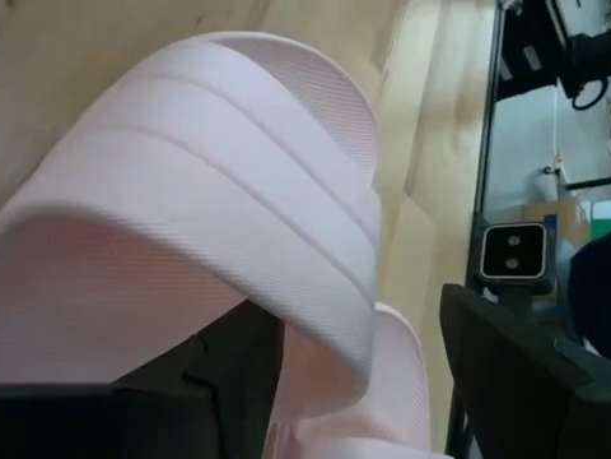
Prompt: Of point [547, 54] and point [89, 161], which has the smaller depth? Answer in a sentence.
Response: The nearer to the camera, of point [547, 54] and point [89, 161], is point [89, 161].

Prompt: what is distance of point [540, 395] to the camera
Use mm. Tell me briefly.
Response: The distance between the lens and point [540, 395] is 62 millimeters.

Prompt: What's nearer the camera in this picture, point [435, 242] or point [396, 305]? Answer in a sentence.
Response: When point [435, 242] and point [396, 305] are compared by distance to the camera, the closer is point [396, 305].

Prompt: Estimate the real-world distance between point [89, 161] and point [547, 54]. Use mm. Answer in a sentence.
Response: The segment joining point [89, 161] and point [547, 54] has a length of 693 millimeters.

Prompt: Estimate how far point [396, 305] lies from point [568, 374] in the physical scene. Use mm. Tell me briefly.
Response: The straight-line distance between point [568, 374] and point [396, 305] is 180 millimeters.

